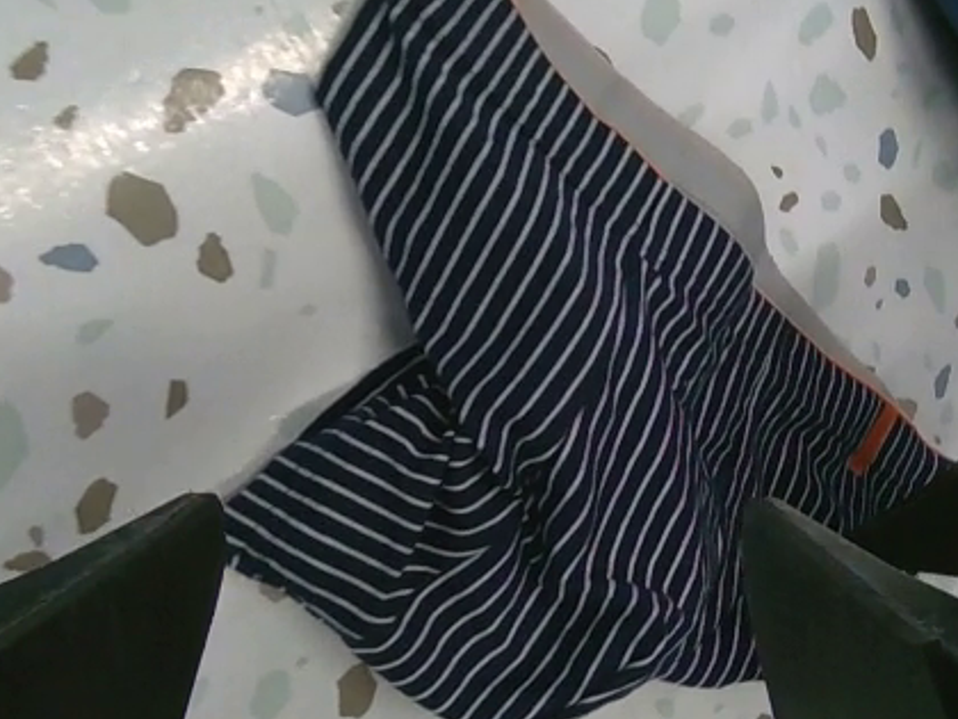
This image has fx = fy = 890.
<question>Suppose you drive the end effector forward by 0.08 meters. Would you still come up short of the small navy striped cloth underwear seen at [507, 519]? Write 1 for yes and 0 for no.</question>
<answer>0</answer>
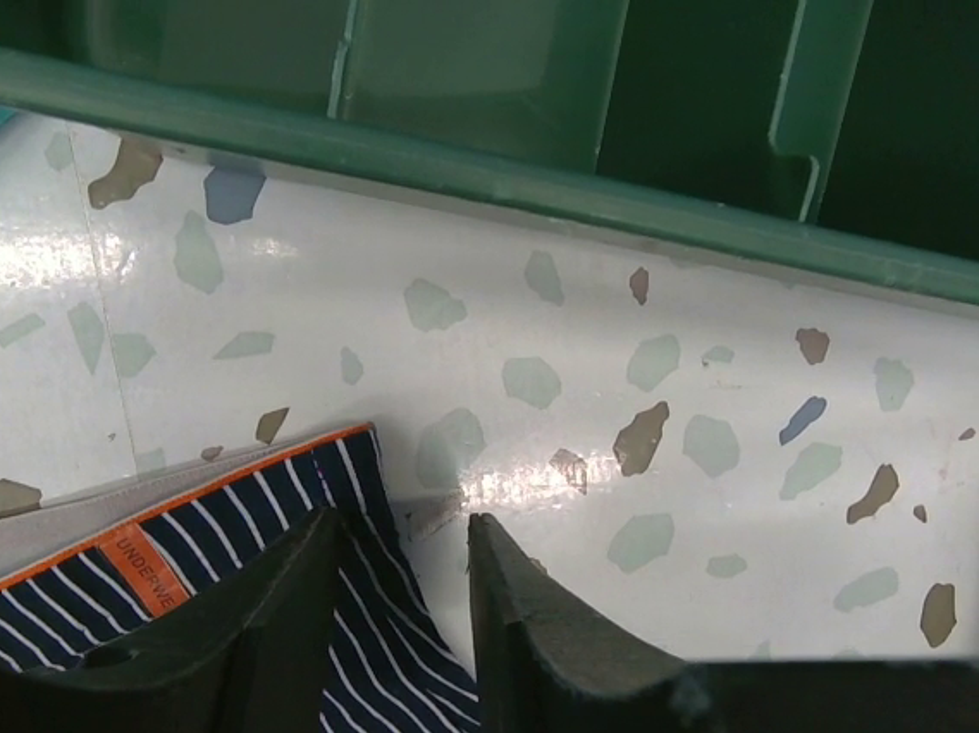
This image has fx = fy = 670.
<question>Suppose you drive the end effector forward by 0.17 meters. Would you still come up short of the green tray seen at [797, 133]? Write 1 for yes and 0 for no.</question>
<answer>0</answer>
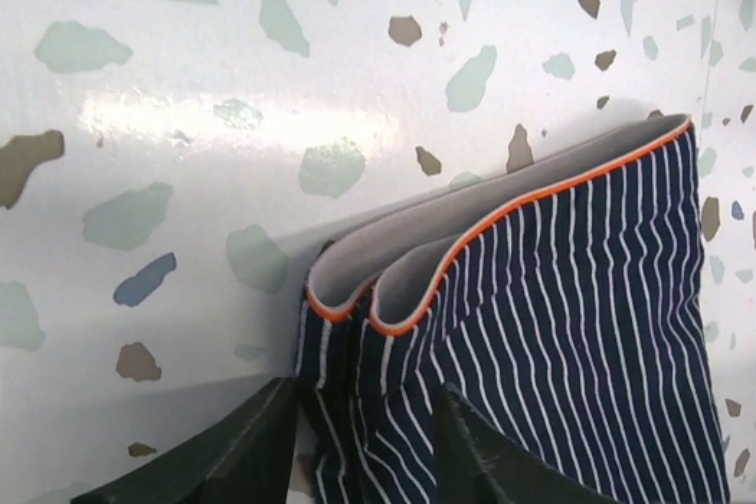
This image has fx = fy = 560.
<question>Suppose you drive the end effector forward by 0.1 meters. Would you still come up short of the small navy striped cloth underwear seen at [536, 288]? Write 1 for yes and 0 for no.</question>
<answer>0</answer>
